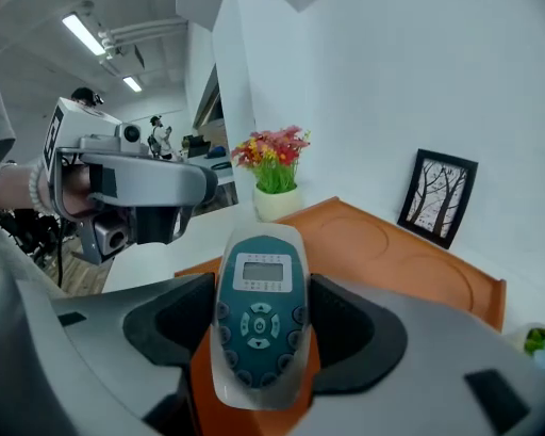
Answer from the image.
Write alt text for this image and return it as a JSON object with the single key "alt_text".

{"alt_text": "A gripper holds a grey and teal remote control over an orange tray on a white table, with a pot of colourful flowers and a black-framed tree picture behind it."}

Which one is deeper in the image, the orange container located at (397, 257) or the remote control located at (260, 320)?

orange container

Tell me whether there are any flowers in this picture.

Yes, there are flowers.

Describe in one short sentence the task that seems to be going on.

A gripper seems to be picking up a remote control from an orange tray or placing it there.

